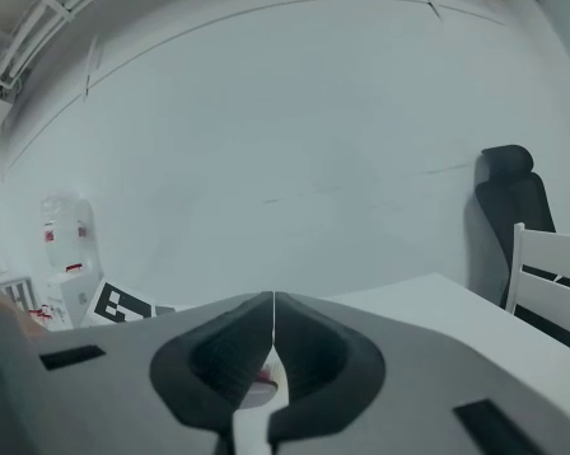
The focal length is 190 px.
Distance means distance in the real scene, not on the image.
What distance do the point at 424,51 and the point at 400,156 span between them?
644 millimetres

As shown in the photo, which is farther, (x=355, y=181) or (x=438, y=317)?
(x=355, y=181)

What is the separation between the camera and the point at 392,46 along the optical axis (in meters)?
0.63

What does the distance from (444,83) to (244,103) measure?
1.01m

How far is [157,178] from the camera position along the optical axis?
80.8cm

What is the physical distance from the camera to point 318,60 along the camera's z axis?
0.68 meters

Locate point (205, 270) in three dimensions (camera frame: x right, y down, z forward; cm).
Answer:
(-36.1, 20.2, 84.6)

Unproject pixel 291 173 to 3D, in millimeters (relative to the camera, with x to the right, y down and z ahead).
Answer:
(29, -219, 758)

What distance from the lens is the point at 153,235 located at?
85.0 cm

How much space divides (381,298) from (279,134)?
2.276 ft

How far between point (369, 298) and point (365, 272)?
31.6 cm

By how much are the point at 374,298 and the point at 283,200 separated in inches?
19.12

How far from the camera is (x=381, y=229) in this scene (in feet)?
2.49

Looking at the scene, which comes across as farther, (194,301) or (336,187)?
(194,301)

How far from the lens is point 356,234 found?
770 millimetres

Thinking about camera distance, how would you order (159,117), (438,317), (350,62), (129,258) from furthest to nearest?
(129,258), (159,117), (350,62), (438,317)

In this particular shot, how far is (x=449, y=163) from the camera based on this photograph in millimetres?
692

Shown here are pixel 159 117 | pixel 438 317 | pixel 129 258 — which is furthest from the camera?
pixel 129 258

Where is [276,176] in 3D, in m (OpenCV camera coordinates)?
(-0.034, -0.210, 0.764)

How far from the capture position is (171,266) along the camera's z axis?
0.86 m

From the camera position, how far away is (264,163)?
2.496 feet

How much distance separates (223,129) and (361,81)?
666 millimetres
